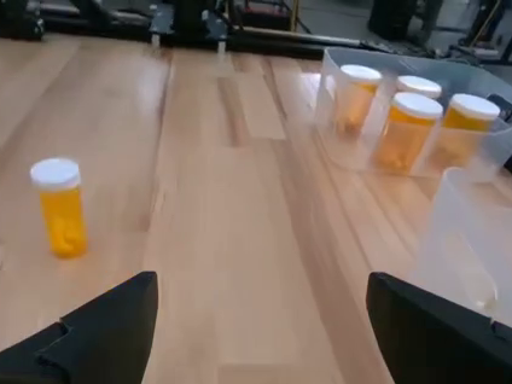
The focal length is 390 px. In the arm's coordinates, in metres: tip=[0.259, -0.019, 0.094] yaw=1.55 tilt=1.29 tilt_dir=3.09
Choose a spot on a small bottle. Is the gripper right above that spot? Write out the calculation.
Small bottle: at (54, 173)
Going straight down, the gripper lands: below the image
Gap right in the image ≈ -0.106 m
Gap up in the image ≈ 0.117 m
Image right, in the arm's axes = (cos(yaw), sin(yaw)) = (cos(1.55), sin(1.55)) = (0.021, 1.000)
Image up, in the arm's axes = (-sin(yaw), cos(yaw)) = (-1.000, 0.021)
Move = gap right * image right + gap up * image up = -0.106 * (0.021, 1.000) + 0.117 * (-1.000, 0.021) = (-0.119, -0.104) m
Target = tip + move = (0.259, -0.019) + (-0.119, -0.104) = (0.140, -0.123) m
Distance to move = sqrt((-0.119)^2 + (-0.104)^2) = 0.158 m
Lined up (within 0.02 m)? 0.158 >= 0.02, so no
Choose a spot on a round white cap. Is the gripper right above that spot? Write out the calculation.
Round white cap: at (417, 104)
Going straight down, the gripper lands: below the image
Gap right in the image ≈ 0.163 m
Gap up in the image ≈ 0.275 m
Image right, in the arm's axes = (cos(yaw), sin(yaw)) = (cos(1.55), sin(1.55)) = (0.021, 1.000)
Image up, in the arm's axes = (-sin(yaw), cos(yaw)) = (-1.000, 0.021)
Move = gap right * image right + gap up * image up = 0.163 * (0.021, 1.000) + 0.275 * (-1.000, 0.021) = (-0.272, 0.169) m
Target = tip + move = (0.259, -0.019) + (-0.272, 0.169) = (-0.013, 0.150) m
Distance to move = sqrt((-0.272)^2 + 0.169^2) = 0.320 m
Lined up (within 0.02 m)? 0.320 >= 0.02, so no
